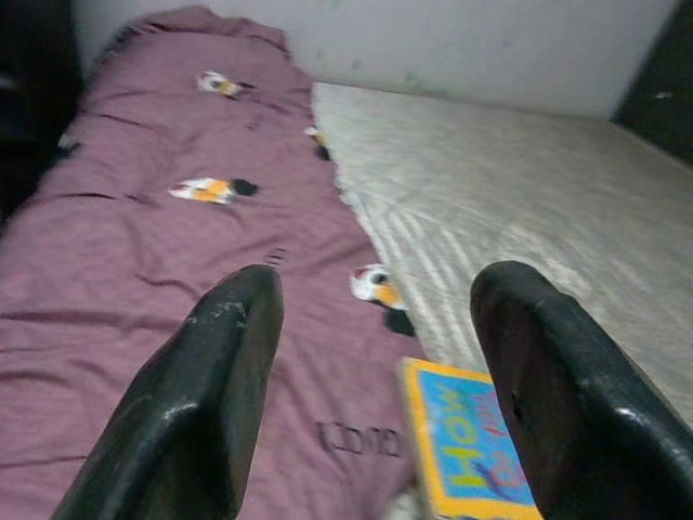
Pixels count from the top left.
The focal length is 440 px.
**camera to pixel 448,493 distance pls
Use centimetres. Leave out the unit.**
38.6

**Let me know the depth of the book @ 465,450. Use centimetres. Leave out the unit.**
42.9

**Which of pixel 419,333 and pixel 670,319 is at the front, depth-wise?**
pixel 419,333

**Could you tell me how far apart pixel 217,289 and the book @ 465,450 really are (centimetres)? Leave out the unit.**
41.6

